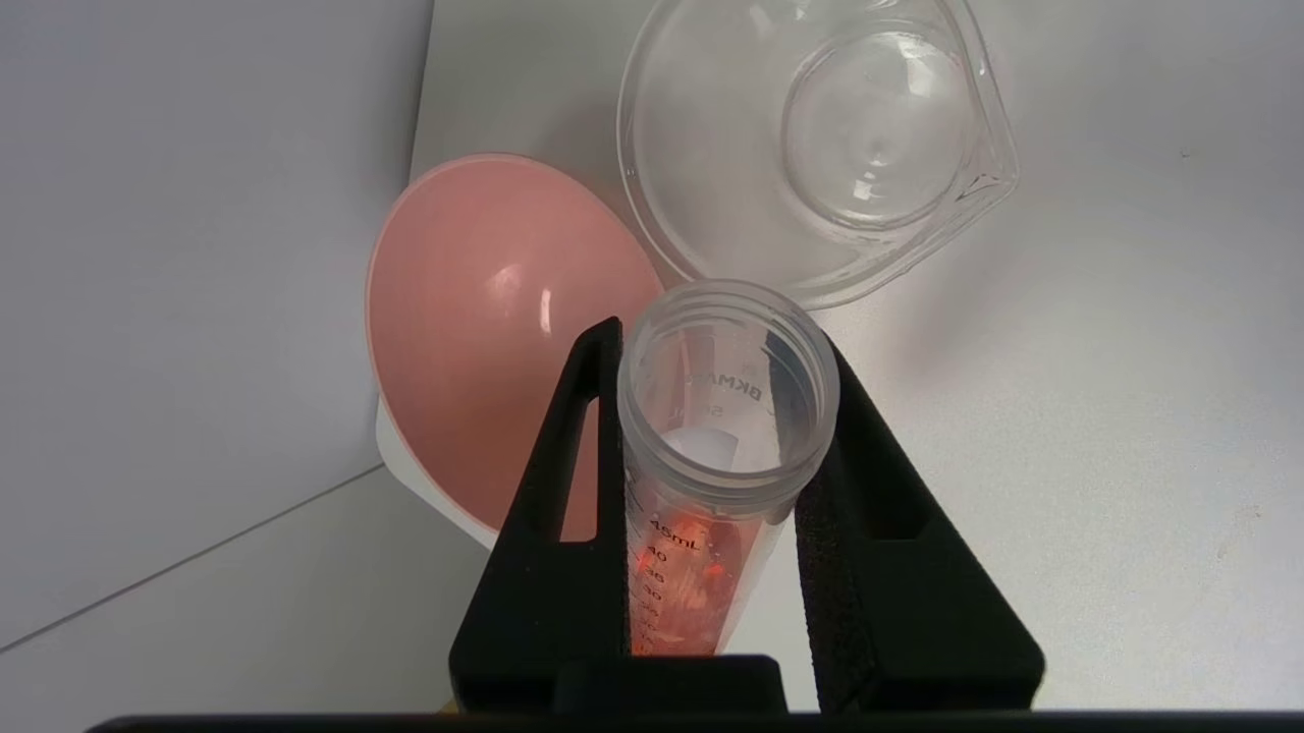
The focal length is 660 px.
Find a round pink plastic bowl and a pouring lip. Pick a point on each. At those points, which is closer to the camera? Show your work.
Round pink plastic bowl: pixel (480, 335), depth ≈ 30.2 cm
Pouring lip: pixel (816, 153), depth ≈ 23.8 cm
Depths: 23.8 < 30.2
Closer to the camera: pouring lip
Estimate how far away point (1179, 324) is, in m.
0.202
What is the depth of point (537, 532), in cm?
8.1
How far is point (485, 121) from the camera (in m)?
0.306
